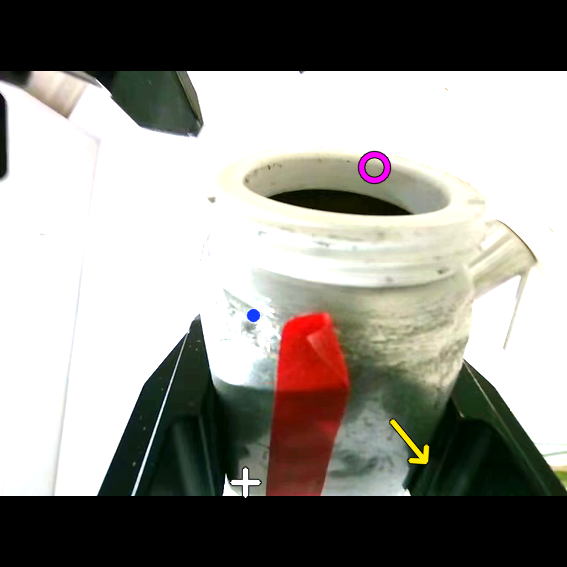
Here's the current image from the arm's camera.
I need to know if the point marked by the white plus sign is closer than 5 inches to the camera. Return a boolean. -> true
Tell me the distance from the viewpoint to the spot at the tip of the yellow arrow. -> I'd say 2.6 inches.
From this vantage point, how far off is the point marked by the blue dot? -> That's 2.2 inches.
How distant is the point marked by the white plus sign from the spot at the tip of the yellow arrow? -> It's about 1.4 inches.
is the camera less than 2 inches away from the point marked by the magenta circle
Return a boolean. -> false
